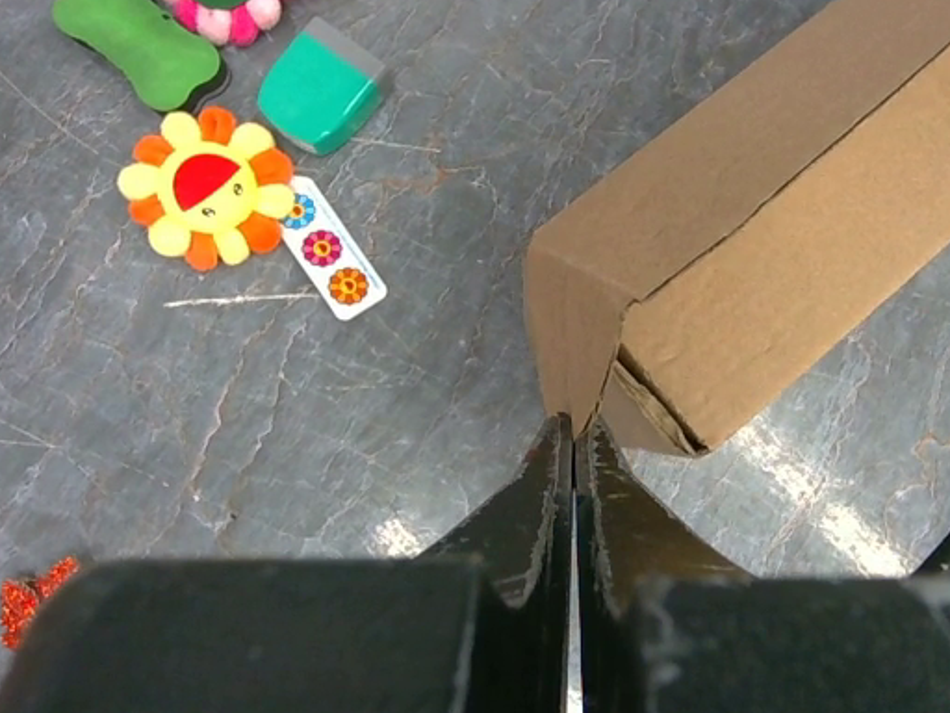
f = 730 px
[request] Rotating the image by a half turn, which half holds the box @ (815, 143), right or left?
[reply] left
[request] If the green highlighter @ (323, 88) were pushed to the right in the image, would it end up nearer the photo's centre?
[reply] yes
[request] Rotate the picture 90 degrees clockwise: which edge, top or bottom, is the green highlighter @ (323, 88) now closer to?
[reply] top
